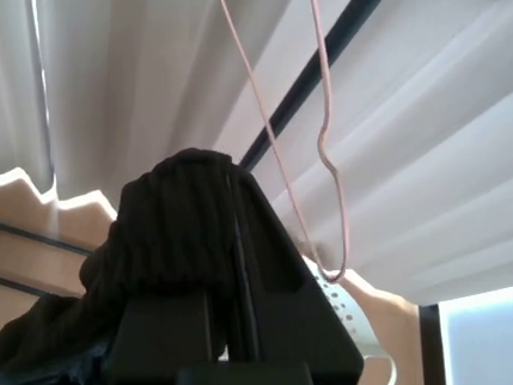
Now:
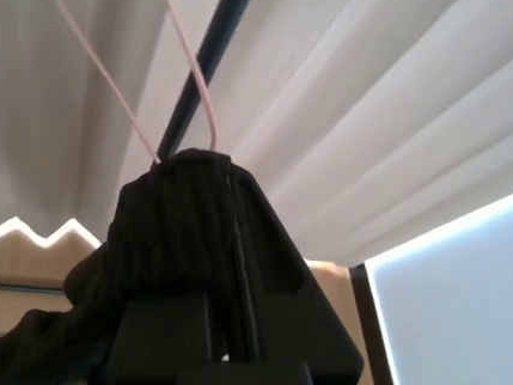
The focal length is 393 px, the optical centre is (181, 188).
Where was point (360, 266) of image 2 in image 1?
[433, 306]
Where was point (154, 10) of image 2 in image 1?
[272, 10]
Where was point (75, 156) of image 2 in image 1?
[166, 140]
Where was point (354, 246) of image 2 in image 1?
[428, 284]
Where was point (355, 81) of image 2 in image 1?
[464, 105]
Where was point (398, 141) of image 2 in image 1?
[502, 176]
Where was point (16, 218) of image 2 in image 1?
[98, 191]
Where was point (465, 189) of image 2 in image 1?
out of view
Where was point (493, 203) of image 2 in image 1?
out of view
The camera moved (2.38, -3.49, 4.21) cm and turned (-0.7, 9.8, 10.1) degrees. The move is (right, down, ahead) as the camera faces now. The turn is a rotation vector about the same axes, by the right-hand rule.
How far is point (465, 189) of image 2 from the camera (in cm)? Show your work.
In image 1: out of view, so can't triangulate
Estimated depth: about 102.6 cm
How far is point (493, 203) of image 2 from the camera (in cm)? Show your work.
In image 1: out of view, so can't triangulate
Estimated depth: about 109.3 cm
